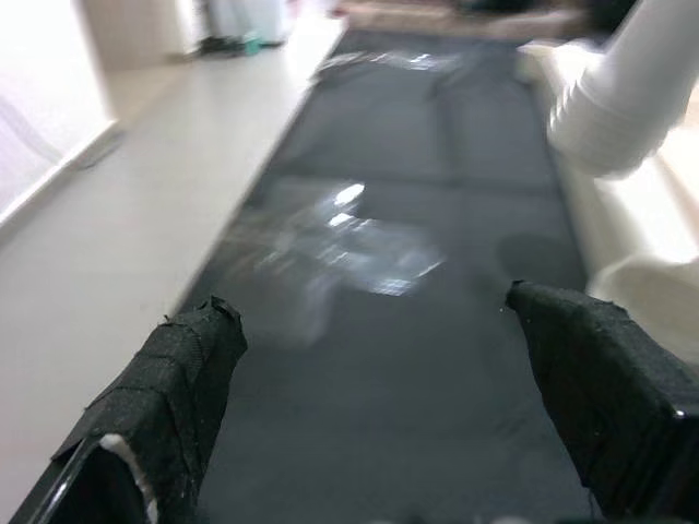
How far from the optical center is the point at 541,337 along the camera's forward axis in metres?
0.09

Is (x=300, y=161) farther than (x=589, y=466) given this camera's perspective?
Yes

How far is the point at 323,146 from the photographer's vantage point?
0.42 m

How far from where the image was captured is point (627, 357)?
0.07 meters

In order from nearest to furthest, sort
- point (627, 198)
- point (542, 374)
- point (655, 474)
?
point (655, 474) < point (542, 374) < point (627, 198)

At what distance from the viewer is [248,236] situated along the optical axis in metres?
0.31

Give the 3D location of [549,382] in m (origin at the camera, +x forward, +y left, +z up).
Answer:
(0.088, -0.039, -0.024)

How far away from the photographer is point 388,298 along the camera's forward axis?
0.27 m

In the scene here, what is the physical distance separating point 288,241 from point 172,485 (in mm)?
247

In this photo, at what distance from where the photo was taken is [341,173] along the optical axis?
38.7 cm

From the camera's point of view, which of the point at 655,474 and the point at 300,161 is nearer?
the point at 655,474

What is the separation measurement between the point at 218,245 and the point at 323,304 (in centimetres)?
9.4

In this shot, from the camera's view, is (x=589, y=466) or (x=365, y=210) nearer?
(x=589, y=466)

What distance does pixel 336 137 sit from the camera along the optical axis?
1.442 ft

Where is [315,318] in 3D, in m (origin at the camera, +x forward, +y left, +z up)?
(0.253, 0.022, -0.031)

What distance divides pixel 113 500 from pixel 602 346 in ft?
0.25

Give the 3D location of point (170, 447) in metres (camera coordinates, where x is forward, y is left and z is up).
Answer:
(0.066, 0.028, -0.028)

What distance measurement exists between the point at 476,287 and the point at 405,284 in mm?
46

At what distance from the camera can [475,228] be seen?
1.082ft

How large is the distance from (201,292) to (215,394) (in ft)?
0.67

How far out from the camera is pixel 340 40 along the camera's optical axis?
75.1 centimetres

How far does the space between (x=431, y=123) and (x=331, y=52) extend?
33.1 cm

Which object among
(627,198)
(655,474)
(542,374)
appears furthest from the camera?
(627,198)
